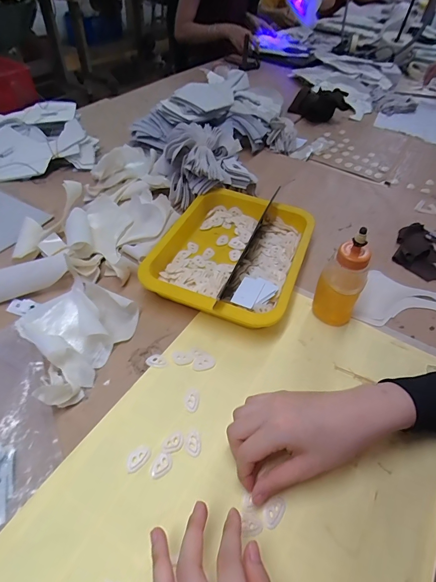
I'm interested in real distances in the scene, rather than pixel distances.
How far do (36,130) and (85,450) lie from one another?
1.950ft

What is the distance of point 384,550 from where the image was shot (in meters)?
0.283

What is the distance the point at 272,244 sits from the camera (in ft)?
1.717

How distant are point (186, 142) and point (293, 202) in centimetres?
23.0

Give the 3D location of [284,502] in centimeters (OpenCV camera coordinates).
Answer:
(6.0, 19.0, 30.2)

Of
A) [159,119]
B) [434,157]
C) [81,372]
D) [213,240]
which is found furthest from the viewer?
[434,157]

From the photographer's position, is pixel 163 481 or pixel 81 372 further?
pixel 81 372

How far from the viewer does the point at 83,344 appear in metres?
0.389

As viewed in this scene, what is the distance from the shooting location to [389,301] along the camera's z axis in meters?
0.469

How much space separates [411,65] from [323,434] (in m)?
1.748

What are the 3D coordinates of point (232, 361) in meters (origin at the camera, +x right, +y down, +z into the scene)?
(0.018, 0.084, 0.399)

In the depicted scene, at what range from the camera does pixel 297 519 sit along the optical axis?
0.295 m

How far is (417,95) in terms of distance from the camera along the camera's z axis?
3.811 ft

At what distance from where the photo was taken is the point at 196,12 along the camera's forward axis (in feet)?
4.187

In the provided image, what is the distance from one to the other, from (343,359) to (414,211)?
1.249 ft

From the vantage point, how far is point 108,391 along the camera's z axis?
367mm

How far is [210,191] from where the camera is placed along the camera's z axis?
558 millimetres

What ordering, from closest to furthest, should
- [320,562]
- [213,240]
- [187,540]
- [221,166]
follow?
[187,540]
[320,562]
[213,240]
[221,166]

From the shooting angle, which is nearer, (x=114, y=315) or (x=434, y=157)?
(x=114, y=315)

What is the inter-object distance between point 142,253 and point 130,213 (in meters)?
0.102

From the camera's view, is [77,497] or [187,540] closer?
[187,540]

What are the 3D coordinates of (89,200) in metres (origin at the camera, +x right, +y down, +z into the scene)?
(-0.224, -0.159, 0.586)

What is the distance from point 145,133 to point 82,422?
23.05 inches
